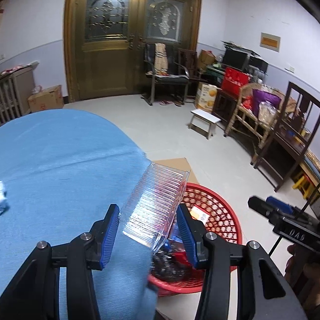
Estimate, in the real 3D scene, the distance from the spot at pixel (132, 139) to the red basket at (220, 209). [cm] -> 125.8 cm.
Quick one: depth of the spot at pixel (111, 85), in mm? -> 2279 mm.
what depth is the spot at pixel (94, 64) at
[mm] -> 1919 mm.
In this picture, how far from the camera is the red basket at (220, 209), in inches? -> 13.0 in.
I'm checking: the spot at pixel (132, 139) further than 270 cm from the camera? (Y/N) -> N.
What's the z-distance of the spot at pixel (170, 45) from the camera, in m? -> 2.029 m.
